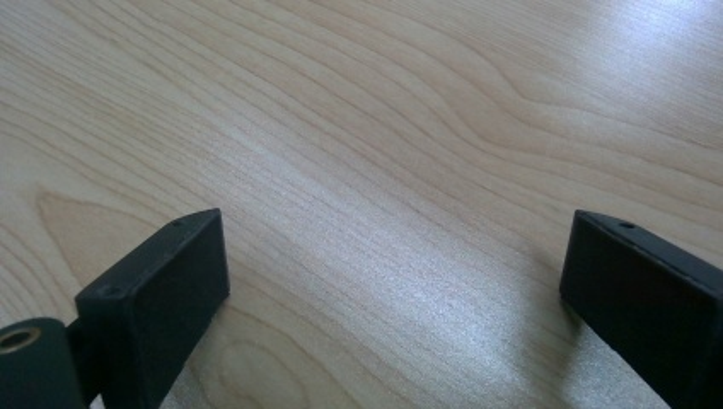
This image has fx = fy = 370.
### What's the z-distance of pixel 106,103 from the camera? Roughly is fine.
5 inches

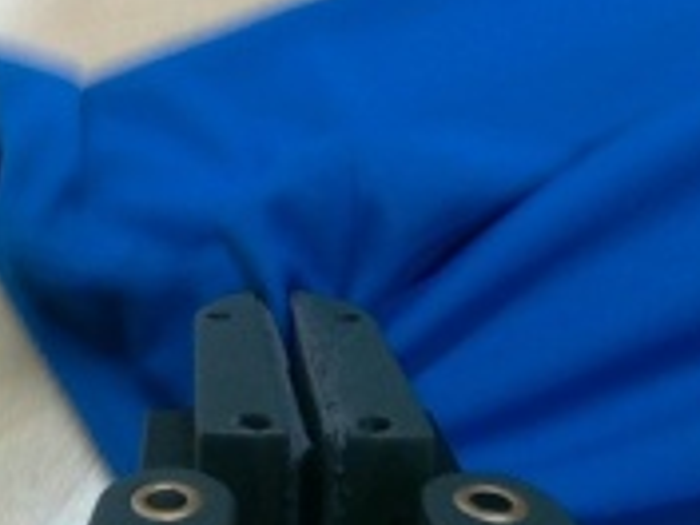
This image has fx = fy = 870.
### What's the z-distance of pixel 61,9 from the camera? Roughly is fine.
8 inches

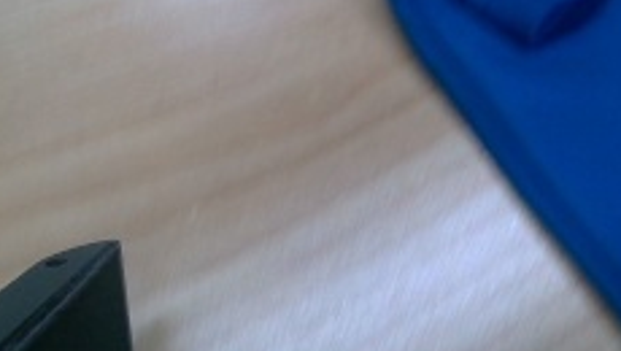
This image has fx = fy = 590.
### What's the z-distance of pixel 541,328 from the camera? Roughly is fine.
4 inches

